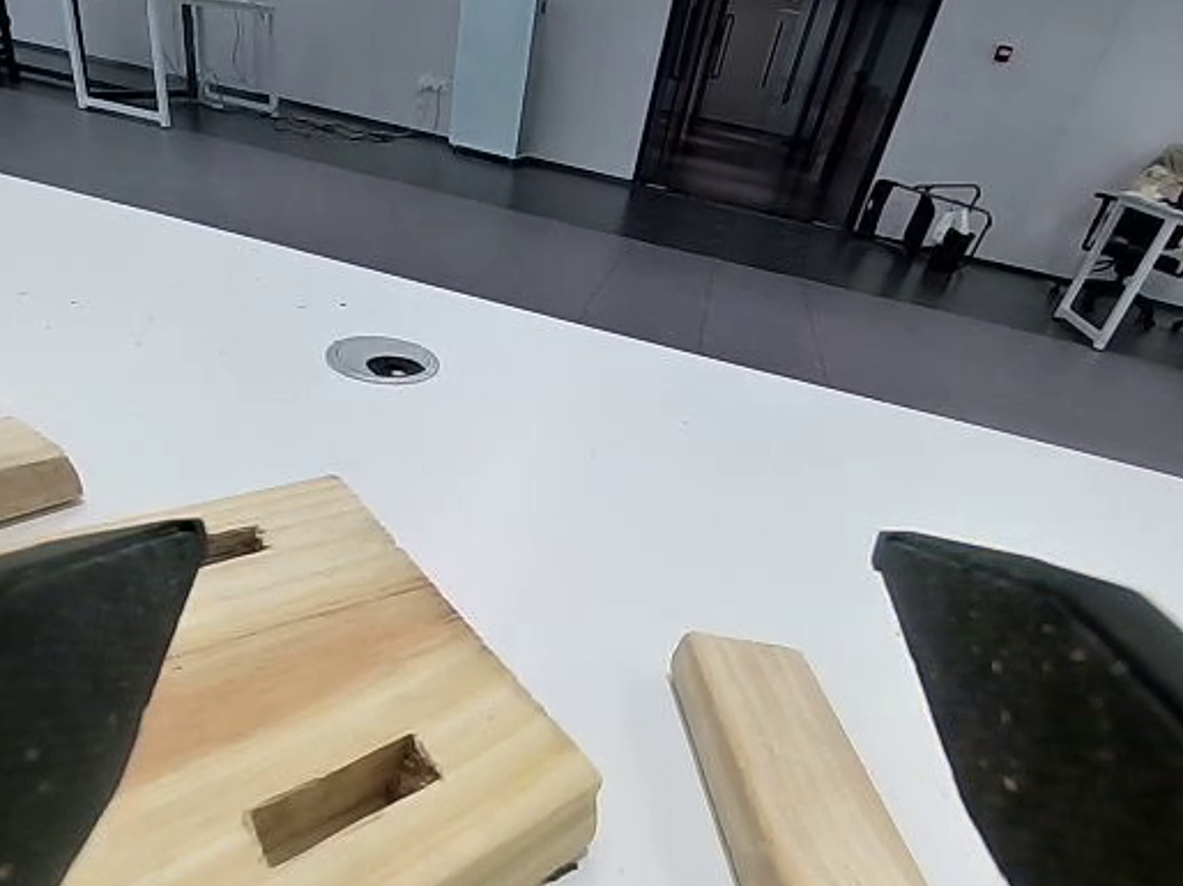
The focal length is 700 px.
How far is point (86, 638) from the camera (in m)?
0.071
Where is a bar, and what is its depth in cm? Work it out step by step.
Pixel: (804, 829)
Opposite edges: (733, 874), (881, 800)
Size in pixels = sqrt((881 - 733)^2 + (874 - 800)^2) = 165 px
Actual size ≈ 3.4 cm
Distance = focal length * actual size / size in pixels = 700 * 3.4 / 165 = 14.4 cm
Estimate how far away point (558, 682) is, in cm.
17.6
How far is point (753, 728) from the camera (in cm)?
15.4
